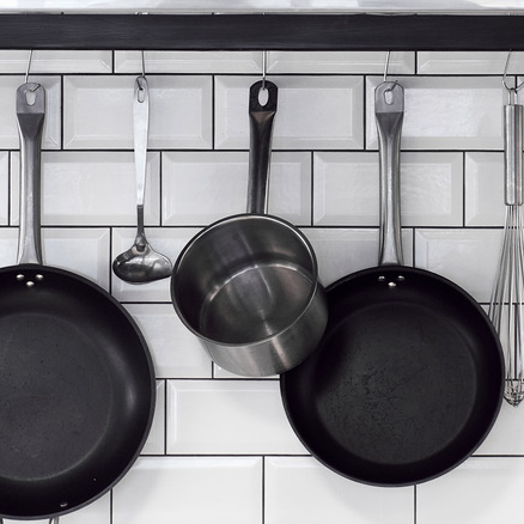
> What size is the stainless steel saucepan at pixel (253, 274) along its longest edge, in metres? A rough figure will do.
0.3 metres
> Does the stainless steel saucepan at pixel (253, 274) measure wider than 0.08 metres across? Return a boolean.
True
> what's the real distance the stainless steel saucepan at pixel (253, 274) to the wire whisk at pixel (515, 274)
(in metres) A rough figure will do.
0.3 metres
